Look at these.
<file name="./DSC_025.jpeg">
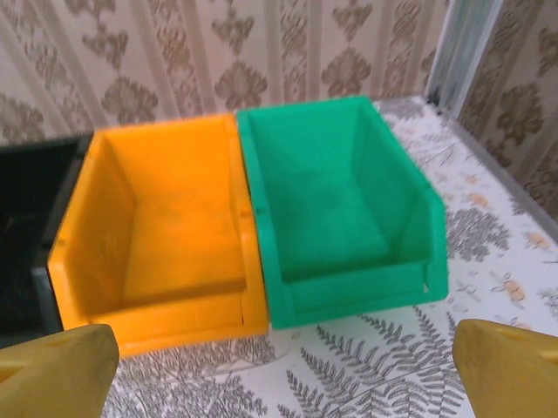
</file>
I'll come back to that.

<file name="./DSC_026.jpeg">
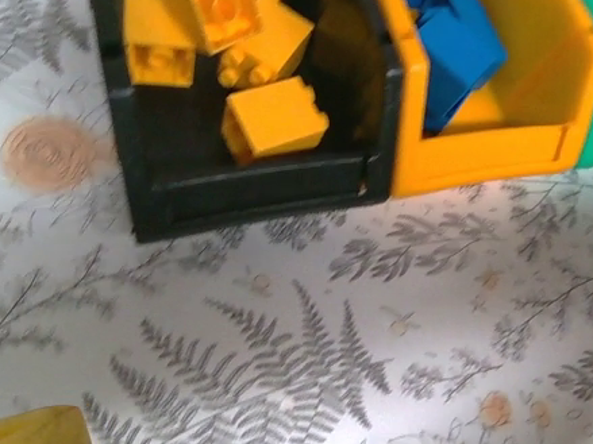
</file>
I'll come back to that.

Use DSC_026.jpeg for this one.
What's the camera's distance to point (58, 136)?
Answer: Around 26.2 centimetres.
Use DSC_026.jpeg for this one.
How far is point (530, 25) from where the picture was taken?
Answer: Around 29.5 centimetres.
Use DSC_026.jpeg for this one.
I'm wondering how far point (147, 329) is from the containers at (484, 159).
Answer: Around 18.4 centimetres.
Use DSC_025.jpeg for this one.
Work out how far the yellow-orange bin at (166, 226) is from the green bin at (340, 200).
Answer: Around 16.4 centimetres.
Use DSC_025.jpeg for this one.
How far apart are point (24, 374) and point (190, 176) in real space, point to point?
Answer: Around 27.0 centimetres.
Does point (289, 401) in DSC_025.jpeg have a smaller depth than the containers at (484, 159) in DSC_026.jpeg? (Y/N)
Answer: Y.
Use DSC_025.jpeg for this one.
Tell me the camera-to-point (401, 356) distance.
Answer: Around 23.0 centimetres.
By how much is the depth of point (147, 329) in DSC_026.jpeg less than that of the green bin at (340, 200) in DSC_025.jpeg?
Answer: 8.8 centimetres.
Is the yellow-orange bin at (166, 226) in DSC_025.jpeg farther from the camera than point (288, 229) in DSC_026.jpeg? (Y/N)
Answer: Y.
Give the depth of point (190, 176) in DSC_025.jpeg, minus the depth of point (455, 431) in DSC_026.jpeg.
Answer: 7.4 centimetres.
